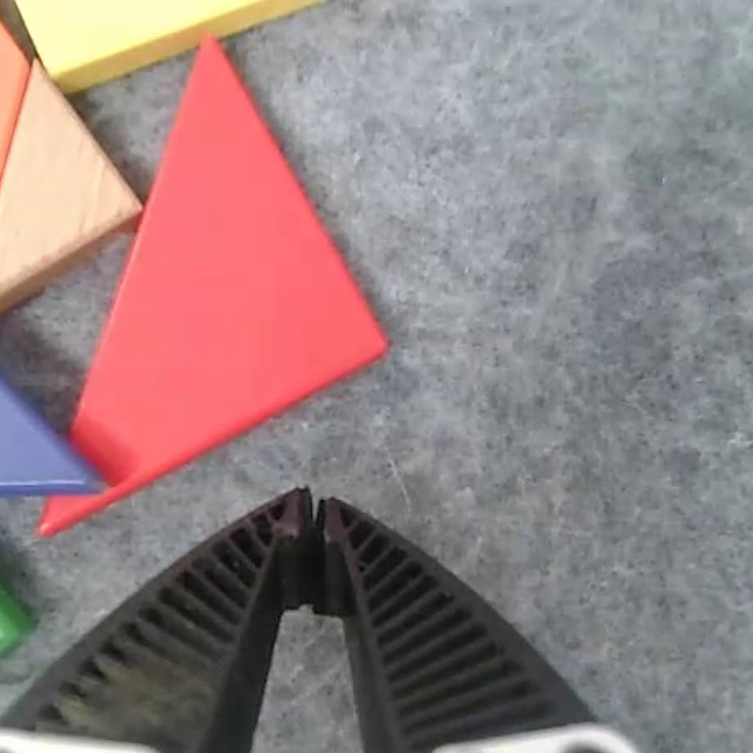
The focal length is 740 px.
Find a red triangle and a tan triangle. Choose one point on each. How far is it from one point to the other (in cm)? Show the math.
Red triangle: pixel (242, 313), depth ≈ 13.6 cm
Tan triangle: pixel (63, 198), depth ≈ 13.1 cm
Difference in the image plane ≈ 3.6 cm
Depth difference = 13.6 − 13.1 = 0.5 cm
Total distance = √(difference in the image plane² + depth difference²) = √(3.6² + 0.5²) = 3.6 cm
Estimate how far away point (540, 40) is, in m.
0.146
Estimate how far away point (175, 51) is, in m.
0.142
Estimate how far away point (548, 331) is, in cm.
14.3
